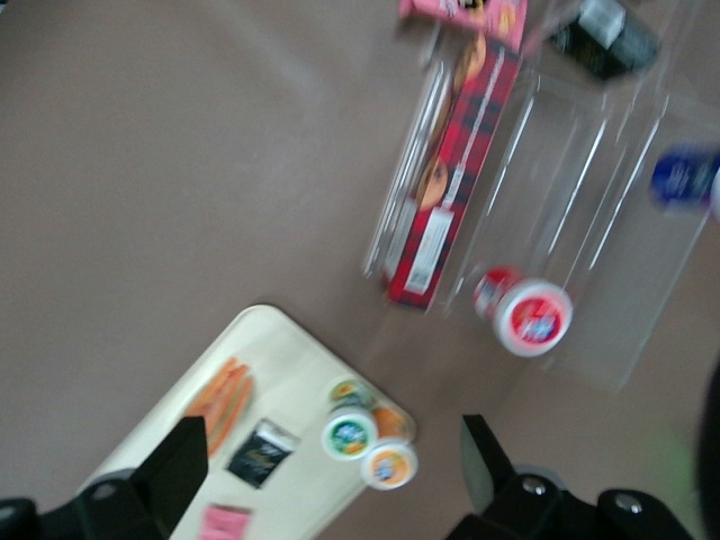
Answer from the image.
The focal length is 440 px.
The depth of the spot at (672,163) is 322 millimeters.
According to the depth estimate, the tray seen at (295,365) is 522 millimeters from the camera.
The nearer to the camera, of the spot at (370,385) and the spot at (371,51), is the spot at (371,51).
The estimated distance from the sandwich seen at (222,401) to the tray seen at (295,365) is 97 millimeters.
